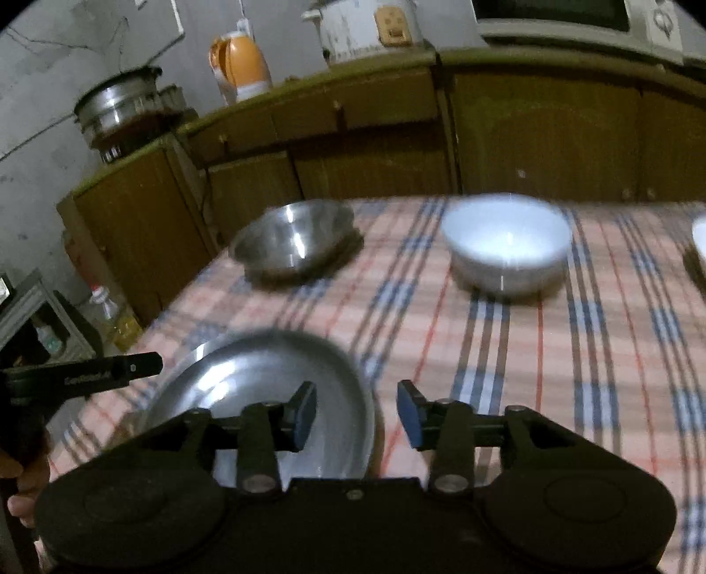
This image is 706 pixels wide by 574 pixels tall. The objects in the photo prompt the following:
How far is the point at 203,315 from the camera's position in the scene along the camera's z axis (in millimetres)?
388

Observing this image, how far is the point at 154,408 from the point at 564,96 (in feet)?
2.39

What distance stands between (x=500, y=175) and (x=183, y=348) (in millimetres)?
601

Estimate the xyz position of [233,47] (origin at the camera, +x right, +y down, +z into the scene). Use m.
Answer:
(-0.343, -0.739, 0.662)

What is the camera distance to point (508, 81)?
0.42 m

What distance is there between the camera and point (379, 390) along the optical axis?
0.839 feet

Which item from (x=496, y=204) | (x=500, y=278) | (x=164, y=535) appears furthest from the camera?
(x=496, y=204)

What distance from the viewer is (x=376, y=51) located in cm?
59.4

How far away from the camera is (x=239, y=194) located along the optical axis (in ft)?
2.81

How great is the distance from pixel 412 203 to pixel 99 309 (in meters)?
1.09

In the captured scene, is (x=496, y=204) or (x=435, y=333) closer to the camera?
(x=435, y=333)

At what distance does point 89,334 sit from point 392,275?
158.4 centimetres

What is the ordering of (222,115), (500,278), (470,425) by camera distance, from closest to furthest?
(470,425)
(500,278)
(222,115)

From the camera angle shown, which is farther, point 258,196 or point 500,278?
point 258,196

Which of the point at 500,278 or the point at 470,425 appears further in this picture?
the point at 500,278

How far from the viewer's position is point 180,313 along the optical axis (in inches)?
15.67

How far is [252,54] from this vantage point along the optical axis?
0.70 m

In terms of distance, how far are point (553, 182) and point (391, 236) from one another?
36.2cm

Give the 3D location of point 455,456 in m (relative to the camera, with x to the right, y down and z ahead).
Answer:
(0.022, 0.032, 0.065)

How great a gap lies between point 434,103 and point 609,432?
1.859 feet

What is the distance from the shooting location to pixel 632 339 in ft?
0.72

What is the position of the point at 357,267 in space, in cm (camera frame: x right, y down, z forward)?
(0.3, -5.1, 39.4)

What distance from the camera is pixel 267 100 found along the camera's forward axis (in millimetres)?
626
